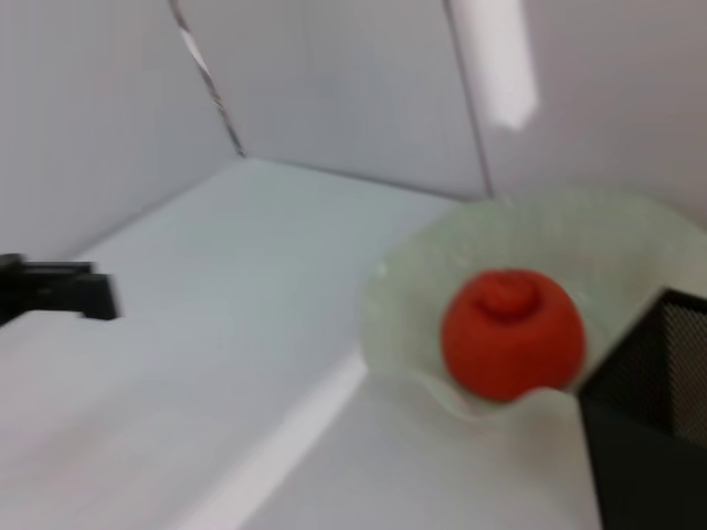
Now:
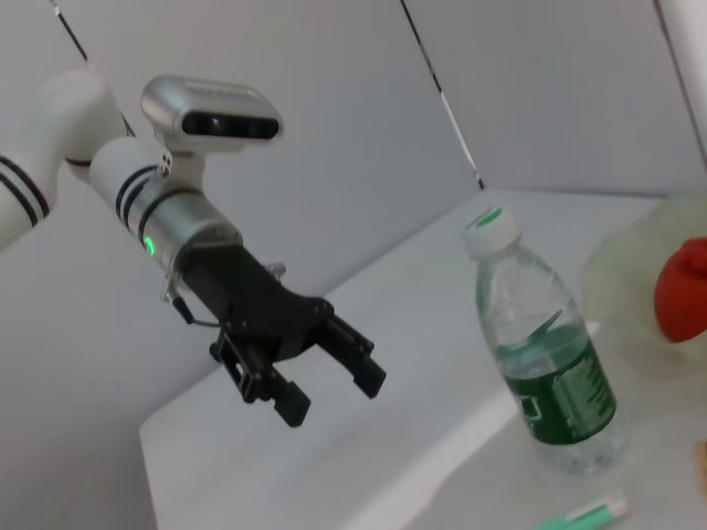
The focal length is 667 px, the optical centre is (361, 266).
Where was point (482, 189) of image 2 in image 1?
[243, 157]
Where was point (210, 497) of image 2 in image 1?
out of view
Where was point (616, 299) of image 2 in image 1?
[399, 332]
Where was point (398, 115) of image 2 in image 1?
[140, 57]
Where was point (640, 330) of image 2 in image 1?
[423, 370]
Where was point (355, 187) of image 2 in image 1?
[81, 144]
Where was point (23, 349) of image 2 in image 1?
out of view
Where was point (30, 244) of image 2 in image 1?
out of view
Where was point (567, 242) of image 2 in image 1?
[340, 239]
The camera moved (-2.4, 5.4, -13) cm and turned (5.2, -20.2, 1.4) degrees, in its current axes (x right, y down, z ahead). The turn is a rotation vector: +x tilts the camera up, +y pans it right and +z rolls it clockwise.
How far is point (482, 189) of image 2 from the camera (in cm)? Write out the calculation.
Same point in image 1: (243, 157)
Lens distortion: small
With the camera's turn undone = (243, 157) rotated by (-5.2, 20.2, -1.4) degrees = (479, 219)
Disparity in y = 219 - 189 = 30 px
Pixels from centre = 219 - 266 = -47 px
Depth = (focal length * move down - pixels from centre * move ahead) / disparity = (667 * 5.4 - (-47) * (-13)) / 30 = (3601.8 - 611) / 30 = 2990.8 / 30 = 99.7 cm
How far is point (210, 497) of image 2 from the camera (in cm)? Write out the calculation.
Same point in image 1: out of view, so can't triangulate
Estimated depth ≈ 62.2 cm
